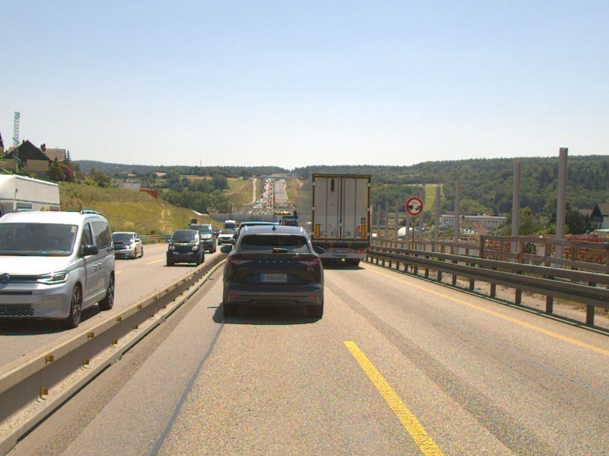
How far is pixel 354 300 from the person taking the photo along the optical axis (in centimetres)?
1794

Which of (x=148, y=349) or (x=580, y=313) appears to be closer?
(x=148, y=349)

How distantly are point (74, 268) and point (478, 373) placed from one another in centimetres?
692

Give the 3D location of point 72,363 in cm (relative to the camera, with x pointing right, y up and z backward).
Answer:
(-216, -121, -730)

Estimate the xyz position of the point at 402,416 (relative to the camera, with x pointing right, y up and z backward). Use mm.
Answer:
(813, -1500, -6589)

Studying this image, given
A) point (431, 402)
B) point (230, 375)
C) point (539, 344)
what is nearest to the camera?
point (431, 402)

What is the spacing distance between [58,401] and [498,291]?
16051 mm

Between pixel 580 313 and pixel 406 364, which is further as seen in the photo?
pixel 580 313

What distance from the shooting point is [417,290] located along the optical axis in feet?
69.8

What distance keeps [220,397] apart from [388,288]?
50.2 ft

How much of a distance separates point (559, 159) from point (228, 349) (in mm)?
20505

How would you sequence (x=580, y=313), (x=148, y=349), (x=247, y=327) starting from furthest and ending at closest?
(x=580, y=313), (x=247, y=327), (x=148, y=349)

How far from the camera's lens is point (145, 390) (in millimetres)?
7508

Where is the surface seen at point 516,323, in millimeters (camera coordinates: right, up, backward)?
(3736, -1599, -13991)

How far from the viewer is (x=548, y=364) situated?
9425 millimetres

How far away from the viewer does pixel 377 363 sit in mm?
9231

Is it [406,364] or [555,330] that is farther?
[555,330]

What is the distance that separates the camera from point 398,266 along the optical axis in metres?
34.4

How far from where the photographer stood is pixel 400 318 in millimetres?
14223

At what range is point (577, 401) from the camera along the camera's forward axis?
24.2ft

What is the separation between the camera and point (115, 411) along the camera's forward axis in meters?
6.55

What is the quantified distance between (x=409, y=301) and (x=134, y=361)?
1000cm

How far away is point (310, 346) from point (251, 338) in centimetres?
106
